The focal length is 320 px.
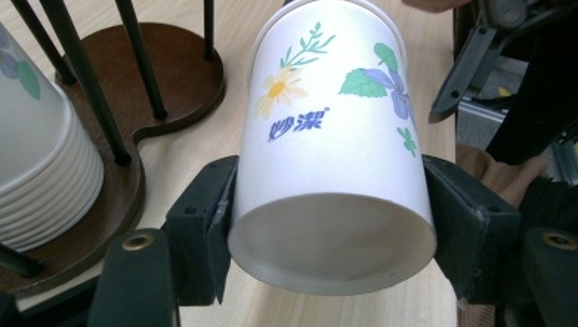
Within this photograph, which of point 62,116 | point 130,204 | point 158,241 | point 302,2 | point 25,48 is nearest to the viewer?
point 158,241

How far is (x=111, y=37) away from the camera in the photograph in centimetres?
23.6

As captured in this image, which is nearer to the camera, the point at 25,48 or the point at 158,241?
the point at 158,241

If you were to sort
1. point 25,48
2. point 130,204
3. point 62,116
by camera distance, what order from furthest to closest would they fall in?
point 25,48, point 130,204, point 62,116

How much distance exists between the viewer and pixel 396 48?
9.6cm

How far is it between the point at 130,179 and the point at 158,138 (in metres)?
0.039

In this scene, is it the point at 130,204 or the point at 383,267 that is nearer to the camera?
the point at 383,267

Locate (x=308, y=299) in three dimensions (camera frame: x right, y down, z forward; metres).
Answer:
(0.010, 0.069, 0.164)

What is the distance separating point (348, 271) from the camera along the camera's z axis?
8.4cm

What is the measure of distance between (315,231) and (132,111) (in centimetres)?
17.3

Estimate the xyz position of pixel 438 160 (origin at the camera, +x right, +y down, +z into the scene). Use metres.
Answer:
(0.041, -0.001, 0.086)

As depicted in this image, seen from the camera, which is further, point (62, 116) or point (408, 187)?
point (62, 116)

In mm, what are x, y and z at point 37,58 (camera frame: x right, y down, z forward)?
(-178, -74, 229)

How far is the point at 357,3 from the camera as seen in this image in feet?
0.317

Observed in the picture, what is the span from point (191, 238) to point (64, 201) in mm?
111

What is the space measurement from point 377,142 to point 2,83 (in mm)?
118

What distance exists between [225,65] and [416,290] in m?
0.205

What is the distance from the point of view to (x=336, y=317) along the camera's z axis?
0.162 meters

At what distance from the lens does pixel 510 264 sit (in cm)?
6.2

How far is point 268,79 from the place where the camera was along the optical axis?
0.087 meters

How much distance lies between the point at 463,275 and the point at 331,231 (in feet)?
0.100

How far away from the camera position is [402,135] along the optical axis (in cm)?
7.4

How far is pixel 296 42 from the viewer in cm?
8.9
